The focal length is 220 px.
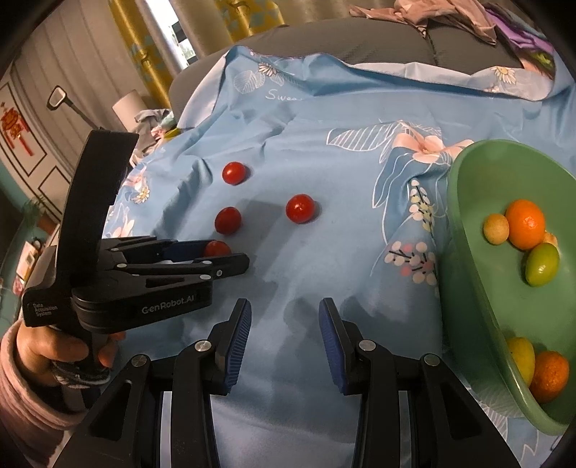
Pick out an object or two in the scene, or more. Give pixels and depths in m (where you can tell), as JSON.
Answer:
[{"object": "green bowl", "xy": [468, 274], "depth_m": 0.063}, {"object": "green fruit", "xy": [542, 264]}]

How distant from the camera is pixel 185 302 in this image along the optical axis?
10.8 cm

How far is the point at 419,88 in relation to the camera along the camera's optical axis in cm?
32.3

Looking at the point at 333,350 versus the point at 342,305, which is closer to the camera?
the point at 333,350

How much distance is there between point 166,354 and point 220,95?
0.598 m

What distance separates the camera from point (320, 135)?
24.0 centimetres

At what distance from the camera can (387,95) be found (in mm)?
334

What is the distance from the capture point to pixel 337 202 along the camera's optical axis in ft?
0.691

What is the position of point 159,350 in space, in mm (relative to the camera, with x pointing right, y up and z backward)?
(-118, -96, -164)

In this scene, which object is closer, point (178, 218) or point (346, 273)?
point (346, 273)

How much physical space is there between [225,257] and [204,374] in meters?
0.114

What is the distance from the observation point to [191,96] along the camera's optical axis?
50.0cm

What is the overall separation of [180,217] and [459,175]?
0.296 m

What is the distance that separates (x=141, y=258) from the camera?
0.156 m

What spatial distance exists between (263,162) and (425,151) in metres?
0.199

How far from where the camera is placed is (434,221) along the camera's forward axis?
0.432 feet

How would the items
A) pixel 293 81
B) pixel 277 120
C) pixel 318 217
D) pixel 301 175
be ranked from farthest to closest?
pixel 293 81 > pixel 277 120 > pixel 301 175 > pixel 318 217

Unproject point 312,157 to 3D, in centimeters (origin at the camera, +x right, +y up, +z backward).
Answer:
(3.0, 10.6, -24.7)
